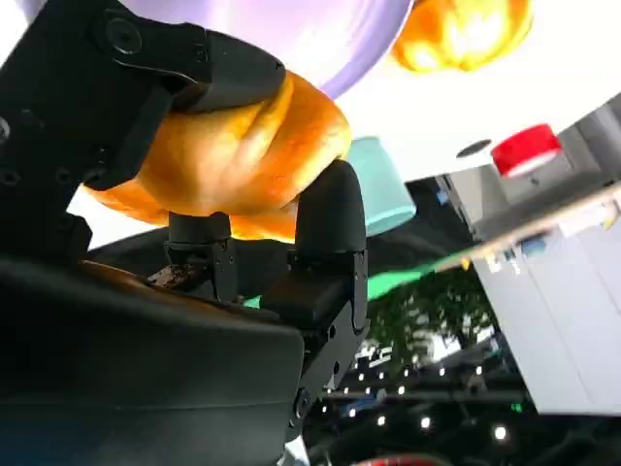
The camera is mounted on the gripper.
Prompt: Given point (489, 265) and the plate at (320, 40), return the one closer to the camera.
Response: The plate at (320, 40).

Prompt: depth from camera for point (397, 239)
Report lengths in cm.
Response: Approximately 94.6 cm.

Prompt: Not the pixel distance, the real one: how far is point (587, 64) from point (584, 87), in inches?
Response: Approximately 3.2 in.

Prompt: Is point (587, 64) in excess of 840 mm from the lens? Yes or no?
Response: No.

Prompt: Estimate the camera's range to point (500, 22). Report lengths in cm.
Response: Approximately 23.3 cm.

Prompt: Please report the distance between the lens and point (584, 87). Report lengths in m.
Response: Approximately 0.495 m.

